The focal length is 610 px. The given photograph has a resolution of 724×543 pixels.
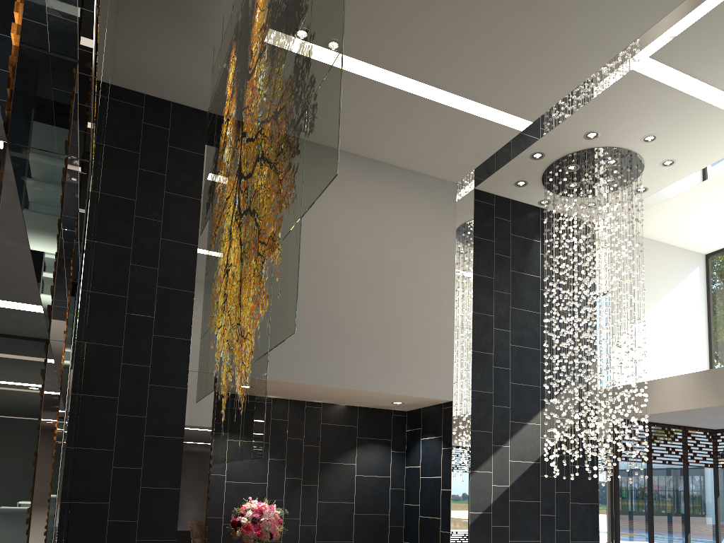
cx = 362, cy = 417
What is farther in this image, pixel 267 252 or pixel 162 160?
pixel 162 160

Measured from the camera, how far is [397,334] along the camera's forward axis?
8037 mm

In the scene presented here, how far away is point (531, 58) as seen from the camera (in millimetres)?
6181

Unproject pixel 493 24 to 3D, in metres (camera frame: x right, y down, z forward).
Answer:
(1.25, -3.72, 5.76)

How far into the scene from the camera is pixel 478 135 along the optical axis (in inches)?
296

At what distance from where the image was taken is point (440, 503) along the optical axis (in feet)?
27.4

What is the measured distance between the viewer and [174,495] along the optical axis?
262 inches

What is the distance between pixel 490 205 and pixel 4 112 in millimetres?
7682

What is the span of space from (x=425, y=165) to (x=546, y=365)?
10.4ft

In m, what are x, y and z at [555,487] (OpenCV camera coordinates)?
(2.82, 1.01, 8.89)

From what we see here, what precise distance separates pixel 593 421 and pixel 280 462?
164 inches

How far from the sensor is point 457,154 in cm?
796

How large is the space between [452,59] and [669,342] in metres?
6.27

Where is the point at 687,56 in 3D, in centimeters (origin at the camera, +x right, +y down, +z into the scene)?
(325, -360, 608)

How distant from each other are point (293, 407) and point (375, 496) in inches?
71.1

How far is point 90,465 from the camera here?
20.8 feet

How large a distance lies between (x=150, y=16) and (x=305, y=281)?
3.05 meters

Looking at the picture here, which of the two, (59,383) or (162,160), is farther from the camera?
(162,160)

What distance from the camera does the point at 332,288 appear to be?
25.3 ft

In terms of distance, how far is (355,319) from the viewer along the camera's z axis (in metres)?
7.80

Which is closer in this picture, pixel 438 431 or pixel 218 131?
pixel 218 131

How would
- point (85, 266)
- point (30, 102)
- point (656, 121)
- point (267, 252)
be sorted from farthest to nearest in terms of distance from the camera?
point (656, 121) → point (267, 252) → point (85, 266) → point (30, 102)

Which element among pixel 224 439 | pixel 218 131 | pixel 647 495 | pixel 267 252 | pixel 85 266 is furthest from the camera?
pixel 647 495
